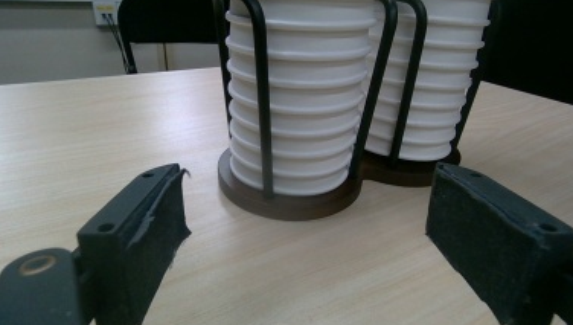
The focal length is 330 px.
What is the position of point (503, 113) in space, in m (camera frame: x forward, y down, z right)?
(0.417, -0.060, 0.268)

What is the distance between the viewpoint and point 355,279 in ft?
0.564

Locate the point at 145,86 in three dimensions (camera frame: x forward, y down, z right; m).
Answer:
(0.428, -0.101, -0.187)

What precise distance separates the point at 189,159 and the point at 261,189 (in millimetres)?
85

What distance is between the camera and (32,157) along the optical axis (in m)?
0.253

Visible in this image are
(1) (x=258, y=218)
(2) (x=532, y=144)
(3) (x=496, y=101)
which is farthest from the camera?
(3) (x=496, y=101)

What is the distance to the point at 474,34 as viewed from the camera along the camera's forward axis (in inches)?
8.68

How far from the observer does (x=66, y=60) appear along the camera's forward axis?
4.255 ft

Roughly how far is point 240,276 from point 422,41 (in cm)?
17.6

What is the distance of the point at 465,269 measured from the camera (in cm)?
8.3

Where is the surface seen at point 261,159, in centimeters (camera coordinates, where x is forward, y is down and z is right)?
(20.4, -0.2, -1.6)

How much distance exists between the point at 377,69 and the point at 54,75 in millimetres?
1517

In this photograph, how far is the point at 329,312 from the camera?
0.154 m

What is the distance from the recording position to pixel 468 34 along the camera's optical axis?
217 millimetres

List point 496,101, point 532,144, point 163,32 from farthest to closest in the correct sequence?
point 163,32 > point 496,101 > point 532,144

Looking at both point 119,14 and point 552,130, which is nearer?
point 552,130

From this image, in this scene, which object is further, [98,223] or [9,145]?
[9,145]

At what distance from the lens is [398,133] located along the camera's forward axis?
9.40 inches

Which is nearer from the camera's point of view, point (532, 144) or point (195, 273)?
point (195, 273)

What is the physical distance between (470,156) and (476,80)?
0.261 ft

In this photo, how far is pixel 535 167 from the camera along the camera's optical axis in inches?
11.61

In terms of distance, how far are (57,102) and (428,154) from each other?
15.10 inches

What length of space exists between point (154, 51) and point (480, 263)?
1567 mm
